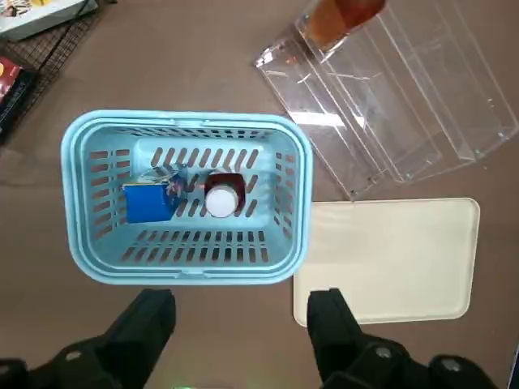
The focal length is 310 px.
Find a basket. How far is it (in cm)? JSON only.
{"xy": [255, 246], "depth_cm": 52.1}
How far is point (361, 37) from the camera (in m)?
0.56
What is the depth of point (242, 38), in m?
0.55
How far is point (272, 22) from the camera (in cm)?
54.5
